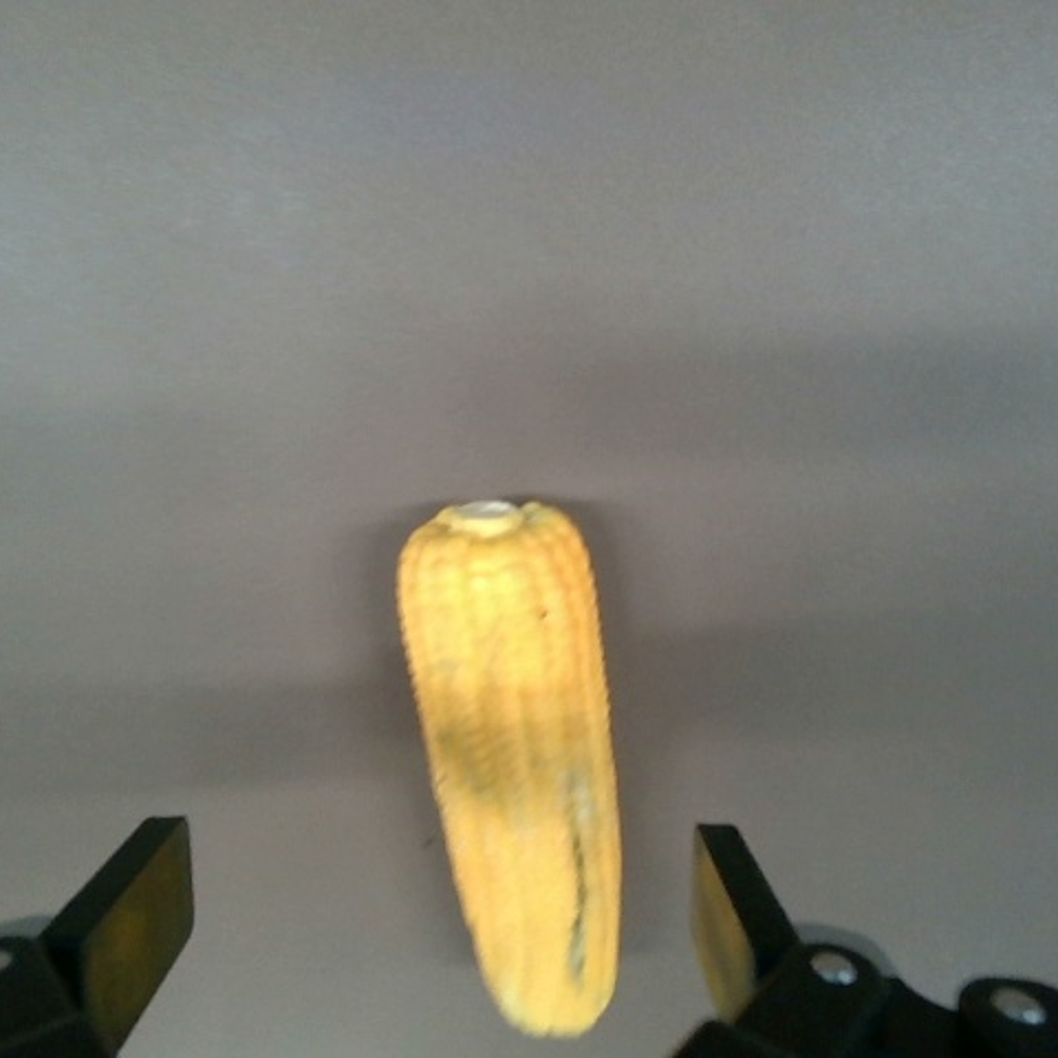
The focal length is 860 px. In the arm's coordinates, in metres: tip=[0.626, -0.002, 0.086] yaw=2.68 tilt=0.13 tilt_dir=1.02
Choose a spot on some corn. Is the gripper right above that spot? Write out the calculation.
Corn: at (514, 728)
Spot straight below the gripper: (461, 732)
Offset right in the image ≈ 0.013 m
Offset up in the image ≈ 0.002 m
Image right, in the arm's axes = (cos(yaw), sin(yaw)) = (cos(2.68), sin(2.68)) = (-0.895, 0.445)
Image up, in the arm's axes = (-sin(yaw), cos(yaw)) = (-0.445, -0.895)
Move = offset right × image right + offset up × image up = 0.013 × (-0.895, 0.445) + 0.002 × (-0.445, -0.895) = (-0.013, 0.004) m
Target = tip + move = (0.626, -0.002) + (-0.013, 0.004) = (0.613, 0.002) m
Length of the move = √((-0.013)² + 0.004²) = 0.014 m
Lined up (within 0.02 m)? 0.014 < 0.02, so yes
